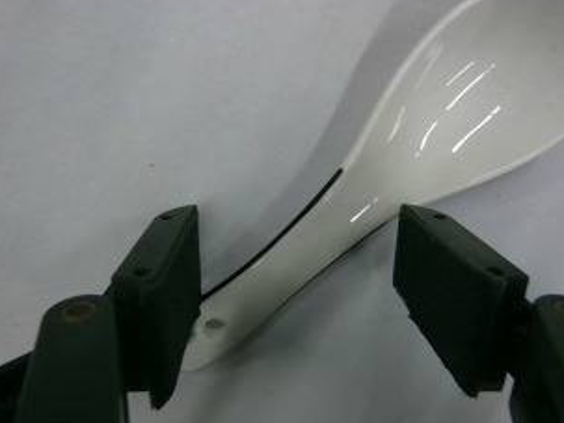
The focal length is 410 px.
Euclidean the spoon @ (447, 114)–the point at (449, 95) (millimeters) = 4
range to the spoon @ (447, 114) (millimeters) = 96
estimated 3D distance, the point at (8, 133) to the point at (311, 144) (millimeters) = 81
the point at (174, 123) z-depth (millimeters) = 107
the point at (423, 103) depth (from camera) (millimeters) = 95
